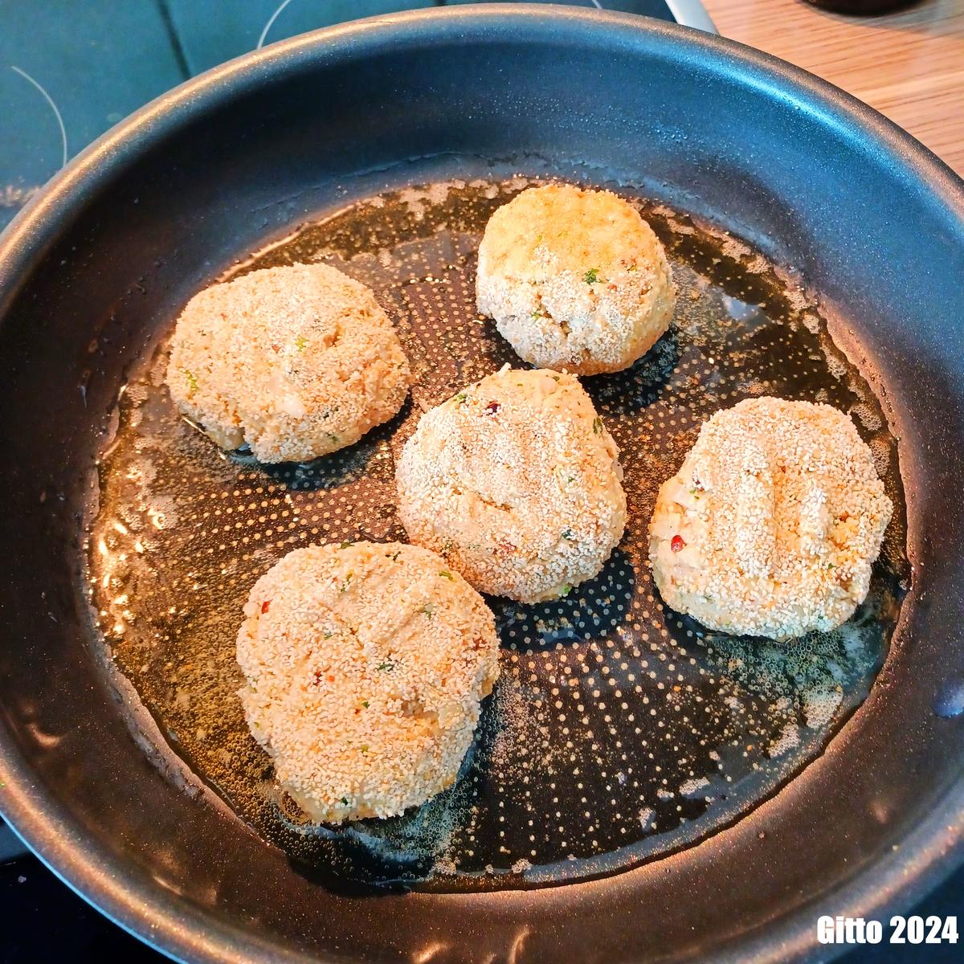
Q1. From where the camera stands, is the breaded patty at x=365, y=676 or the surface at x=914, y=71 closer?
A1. the breaded patty at x=365, y=676

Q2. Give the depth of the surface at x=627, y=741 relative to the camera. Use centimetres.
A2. roughly 33.5 centimetres

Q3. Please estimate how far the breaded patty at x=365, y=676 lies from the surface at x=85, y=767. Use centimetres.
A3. roughly 7.9 centimetres

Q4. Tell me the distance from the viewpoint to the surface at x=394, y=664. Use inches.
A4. roughly 12.5 inches

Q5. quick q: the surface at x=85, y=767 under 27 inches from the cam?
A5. yes

